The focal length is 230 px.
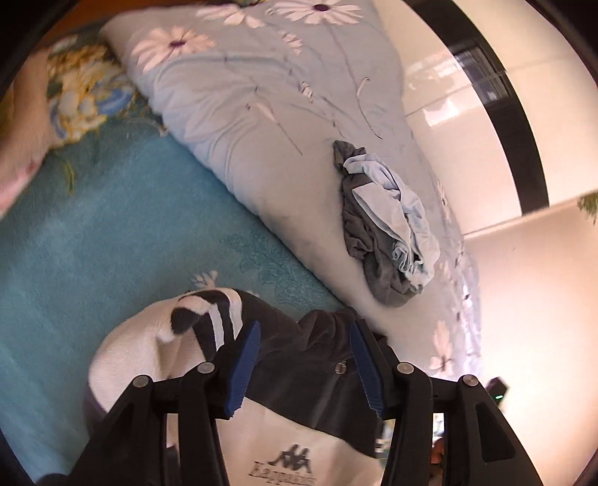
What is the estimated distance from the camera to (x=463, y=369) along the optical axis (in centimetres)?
66.6

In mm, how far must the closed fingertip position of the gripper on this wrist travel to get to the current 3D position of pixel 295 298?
206

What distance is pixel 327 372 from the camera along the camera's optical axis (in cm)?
32.2

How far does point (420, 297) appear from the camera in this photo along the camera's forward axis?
51.5cm

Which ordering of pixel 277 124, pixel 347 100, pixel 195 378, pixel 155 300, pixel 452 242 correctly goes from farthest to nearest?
pixel 452 242 > pixel 347 100 > pixel 277 124 > pixel 155 300 > pixel 195 378

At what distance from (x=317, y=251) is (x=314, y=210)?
6.1 cm

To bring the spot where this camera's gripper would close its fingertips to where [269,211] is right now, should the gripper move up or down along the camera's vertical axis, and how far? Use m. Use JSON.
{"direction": "up", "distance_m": 0.101}

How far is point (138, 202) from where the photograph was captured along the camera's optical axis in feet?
0.707

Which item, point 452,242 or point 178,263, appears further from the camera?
point 452,242

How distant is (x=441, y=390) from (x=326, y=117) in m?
0.522

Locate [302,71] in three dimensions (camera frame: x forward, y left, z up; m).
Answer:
(0.388, 0.000, 0.434)

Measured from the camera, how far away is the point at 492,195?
1.181 metres

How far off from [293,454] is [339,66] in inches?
33.22

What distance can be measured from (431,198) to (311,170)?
2.457ft

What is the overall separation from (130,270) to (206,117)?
0.689 ft

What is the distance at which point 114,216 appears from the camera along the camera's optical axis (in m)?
0.193

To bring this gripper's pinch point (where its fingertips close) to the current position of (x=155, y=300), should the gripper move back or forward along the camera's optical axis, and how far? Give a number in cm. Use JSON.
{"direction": "forward", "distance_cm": 8.2}

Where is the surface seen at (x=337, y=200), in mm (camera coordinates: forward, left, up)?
(389, -61, 106)

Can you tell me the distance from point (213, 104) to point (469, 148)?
1.552 metres

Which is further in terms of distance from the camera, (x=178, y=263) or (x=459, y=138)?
(x=459, y=138)

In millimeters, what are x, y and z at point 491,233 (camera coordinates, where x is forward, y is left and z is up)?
(2401, -2666, 399)

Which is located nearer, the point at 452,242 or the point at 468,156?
the point at 452,242

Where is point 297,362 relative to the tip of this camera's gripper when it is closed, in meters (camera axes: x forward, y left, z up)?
(0.162, 0.007, -0.103)

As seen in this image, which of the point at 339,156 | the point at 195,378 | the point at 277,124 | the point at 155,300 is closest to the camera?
the point at 195,378

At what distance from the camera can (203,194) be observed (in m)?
0.275

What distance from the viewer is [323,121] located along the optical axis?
16.63 inches

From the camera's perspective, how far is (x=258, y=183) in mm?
281
